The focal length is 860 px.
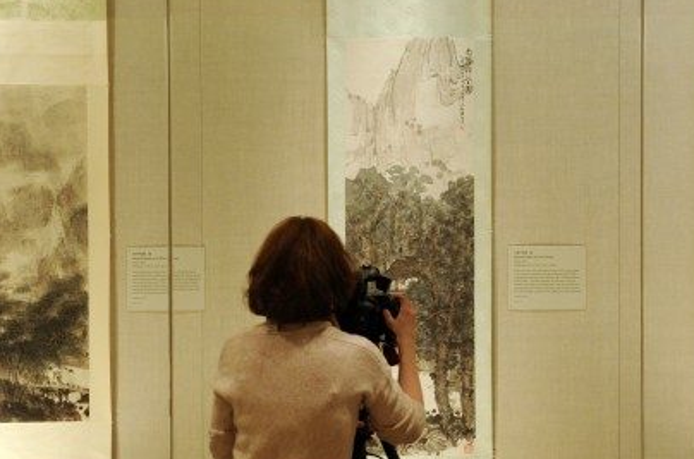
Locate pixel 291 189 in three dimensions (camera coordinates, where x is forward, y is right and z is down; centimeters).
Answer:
(292, -18, -13)

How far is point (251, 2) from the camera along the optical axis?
116 inches

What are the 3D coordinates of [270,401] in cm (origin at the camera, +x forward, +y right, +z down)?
(174, -15, 35)

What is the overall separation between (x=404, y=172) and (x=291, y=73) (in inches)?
20.0

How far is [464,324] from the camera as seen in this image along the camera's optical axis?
2.84 m

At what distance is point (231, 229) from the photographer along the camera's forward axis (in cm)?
294

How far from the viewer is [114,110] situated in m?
2.99

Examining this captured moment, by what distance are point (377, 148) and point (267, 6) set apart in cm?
61

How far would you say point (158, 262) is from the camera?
9.73ft

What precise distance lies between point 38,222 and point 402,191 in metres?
1.24

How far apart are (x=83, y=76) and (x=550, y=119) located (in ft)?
5.16

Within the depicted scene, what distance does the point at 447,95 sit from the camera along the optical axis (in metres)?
2.85

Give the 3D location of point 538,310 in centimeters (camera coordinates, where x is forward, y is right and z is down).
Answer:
(283, 64, 27)

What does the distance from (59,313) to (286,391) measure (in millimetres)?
1523

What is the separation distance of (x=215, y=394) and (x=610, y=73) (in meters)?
1.73

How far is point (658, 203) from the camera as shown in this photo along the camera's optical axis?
2.81 m

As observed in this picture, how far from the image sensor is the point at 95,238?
2.99m

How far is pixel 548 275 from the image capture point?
2.83m
